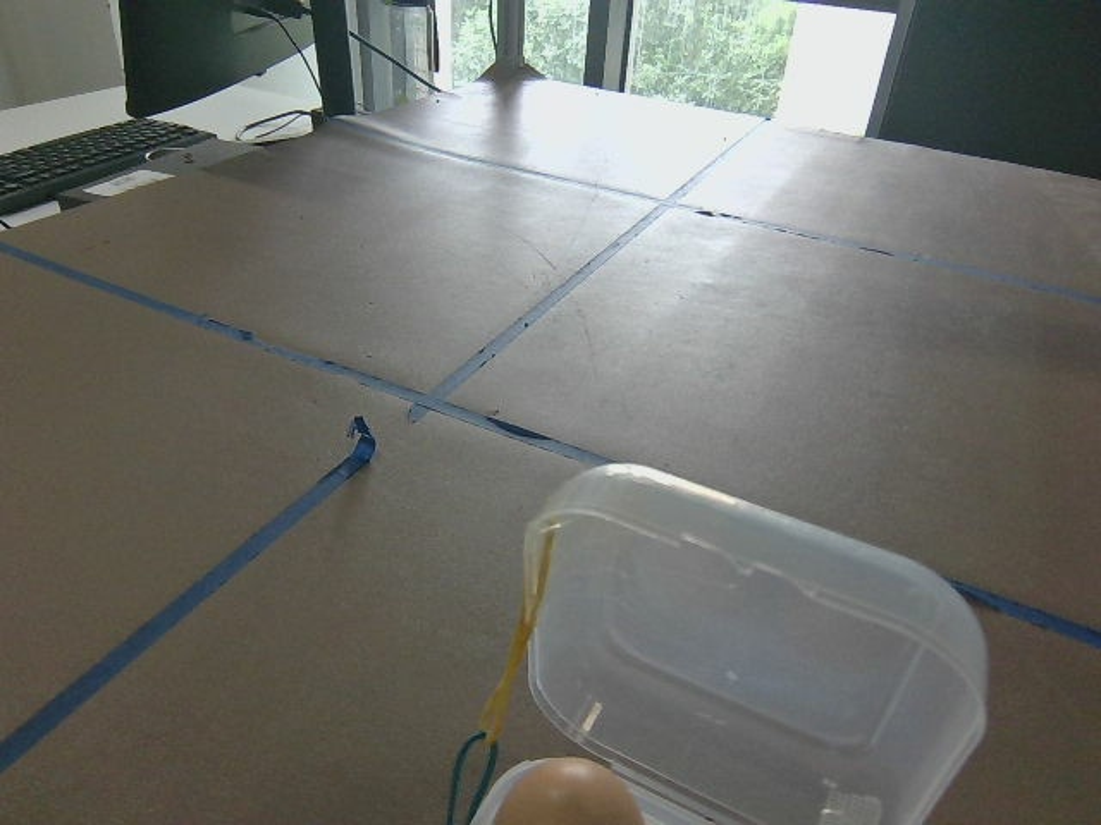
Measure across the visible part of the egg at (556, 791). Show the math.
Real span ≈ 3.1 cm
Opposite edges: (510, 791), (628, 791)
Apparent span = 628 - 510 = 118 px
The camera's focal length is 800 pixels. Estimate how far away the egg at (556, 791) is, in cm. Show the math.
Depth = focal length * real span / apparent span = 800 * 3.1 / 118 = 21.0 cm
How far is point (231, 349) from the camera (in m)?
0.488
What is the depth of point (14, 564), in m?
0.331
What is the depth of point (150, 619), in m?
0.313
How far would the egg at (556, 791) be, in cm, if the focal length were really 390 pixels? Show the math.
Depth = focal length * real span / apparent span = 390 * 3.1 / 118 = 10.2 cm
